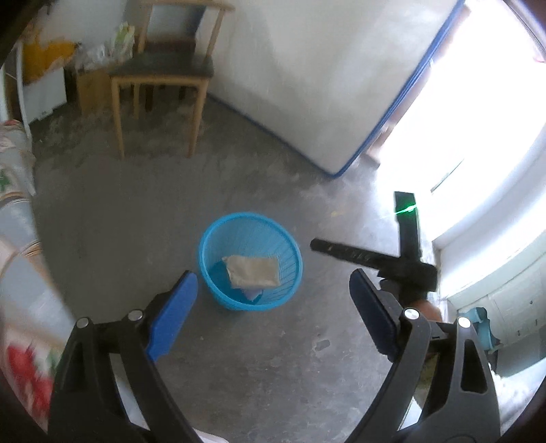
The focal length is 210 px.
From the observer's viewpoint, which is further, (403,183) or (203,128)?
(403,183)

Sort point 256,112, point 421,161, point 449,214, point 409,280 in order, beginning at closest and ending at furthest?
point 409,280 → point 256,112 → point 449,214 → point 421,161

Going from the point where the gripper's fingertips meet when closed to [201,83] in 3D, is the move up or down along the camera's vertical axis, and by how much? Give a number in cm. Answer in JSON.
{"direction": "up", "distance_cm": 50.9}

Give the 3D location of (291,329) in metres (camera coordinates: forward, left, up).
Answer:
(0.615, -0.057, -0.369)

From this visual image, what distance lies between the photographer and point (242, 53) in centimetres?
100.3

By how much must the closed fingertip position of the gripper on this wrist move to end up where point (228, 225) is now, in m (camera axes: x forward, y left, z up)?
(0.408, 0.120, 0.012)

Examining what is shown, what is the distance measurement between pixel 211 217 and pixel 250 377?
0.570 m

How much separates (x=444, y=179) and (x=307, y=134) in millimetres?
1791

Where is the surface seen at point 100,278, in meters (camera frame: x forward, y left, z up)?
(0.466, 0.546, -0.196)

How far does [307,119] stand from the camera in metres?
1.066

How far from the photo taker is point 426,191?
179.9 cm

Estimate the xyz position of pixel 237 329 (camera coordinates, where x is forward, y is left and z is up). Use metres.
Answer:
(0.558, 0.112, -0.338)

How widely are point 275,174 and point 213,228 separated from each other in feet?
1.961

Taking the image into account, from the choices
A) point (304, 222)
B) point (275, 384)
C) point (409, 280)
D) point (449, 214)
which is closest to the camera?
point (409, 280)

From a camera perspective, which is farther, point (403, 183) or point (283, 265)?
point (403, 183)

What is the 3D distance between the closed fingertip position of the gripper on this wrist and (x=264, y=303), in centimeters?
35.4

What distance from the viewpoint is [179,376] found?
411 mm

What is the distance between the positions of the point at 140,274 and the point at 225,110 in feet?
3.679

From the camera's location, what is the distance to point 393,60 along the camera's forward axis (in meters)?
0.673

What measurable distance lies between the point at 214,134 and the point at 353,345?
118.8 centimetres

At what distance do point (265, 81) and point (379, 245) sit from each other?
3.700ft

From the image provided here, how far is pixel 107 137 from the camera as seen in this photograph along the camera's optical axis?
767 millimetres

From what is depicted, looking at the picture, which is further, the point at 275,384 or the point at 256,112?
the point at 256,112

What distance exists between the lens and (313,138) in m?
1.117

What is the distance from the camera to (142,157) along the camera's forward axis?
0.785 metres

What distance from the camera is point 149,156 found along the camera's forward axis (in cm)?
80.2

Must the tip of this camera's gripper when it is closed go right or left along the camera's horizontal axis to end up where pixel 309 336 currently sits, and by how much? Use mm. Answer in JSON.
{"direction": "right", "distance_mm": 117}
